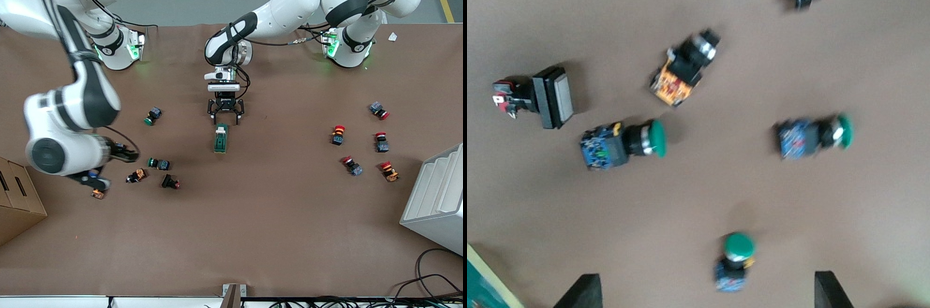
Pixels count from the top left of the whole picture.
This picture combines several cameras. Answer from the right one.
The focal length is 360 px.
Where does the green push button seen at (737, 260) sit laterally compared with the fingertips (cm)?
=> Right by 1.9 cm.
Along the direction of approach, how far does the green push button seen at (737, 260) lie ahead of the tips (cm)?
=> 27.1 cm.
